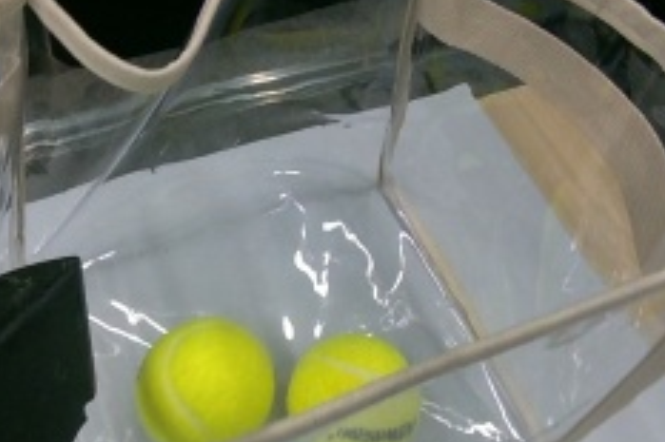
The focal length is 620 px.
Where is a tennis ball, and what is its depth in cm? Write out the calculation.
Pixel: (206, 377)
Edges: (139, 406), (270, 358)
Size in pixels = √((270 - 139)² + (406 - 358)²) = 140 px
Real size ≈ 6.5 cm
Depth = focal length · real size / size in pixels = 620 · 6.5 / 140 = 28.8 cm
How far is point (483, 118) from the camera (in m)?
0.468
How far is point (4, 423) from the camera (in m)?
0.066
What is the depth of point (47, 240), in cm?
38.6
